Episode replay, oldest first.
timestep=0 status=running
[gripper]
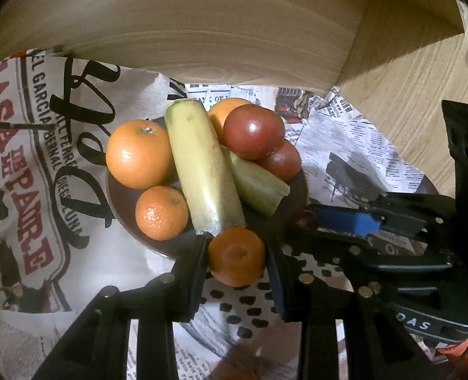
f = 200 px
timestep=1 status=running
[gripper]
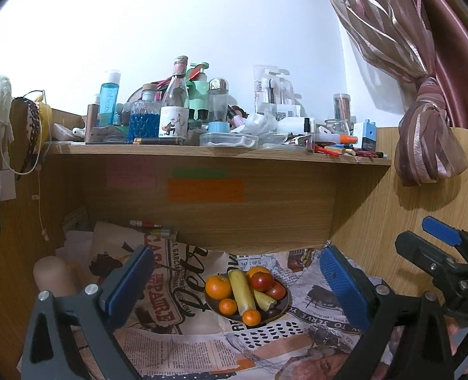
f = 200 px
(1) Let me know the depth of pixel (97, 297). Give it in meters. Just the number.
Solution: 0.056
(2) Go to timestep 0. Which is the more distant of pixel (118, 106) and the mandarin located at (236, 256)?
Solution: pixel (118, 106)
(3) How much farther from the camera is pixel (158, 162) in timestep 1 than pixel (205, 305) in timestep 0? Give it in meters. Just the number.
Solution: 0.368
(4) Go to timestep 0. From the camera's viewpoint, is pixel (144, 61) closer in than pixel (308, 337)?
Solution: nope
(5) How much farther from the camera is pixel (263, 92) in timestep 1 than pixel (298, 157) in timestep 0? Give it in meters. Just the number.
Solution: 0.274
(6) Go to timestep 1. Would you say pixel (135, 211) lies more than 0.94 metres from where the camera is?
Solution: nope
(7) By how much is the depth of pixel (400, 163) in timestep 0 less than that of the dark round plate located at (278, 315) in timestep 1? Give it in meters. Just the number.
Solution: 0.083
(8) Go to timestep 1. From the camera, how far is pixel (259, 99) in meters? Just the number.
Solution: 0.460
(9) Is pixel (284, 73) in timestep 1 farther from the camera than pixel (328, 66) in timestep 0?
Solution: yep
